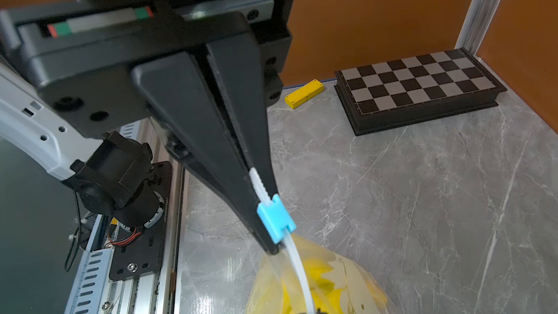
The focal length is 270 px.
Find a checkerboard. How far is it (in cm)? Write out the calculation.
Position in the image: (403, 87)
Endpoints: (342, 104), (489, 73)
Size in the image = √((489 - 342)² + (104 - 73)²) = 150 px
Physical size ≈ 32.2 cm
Distance = focal length · physical size / size in the image = 270 · 32.2 / 150 = 58.0 cm
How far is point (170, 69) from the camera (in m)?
0.092
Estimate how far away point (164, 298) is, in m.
0.377
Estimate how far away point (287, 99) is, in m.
0.589
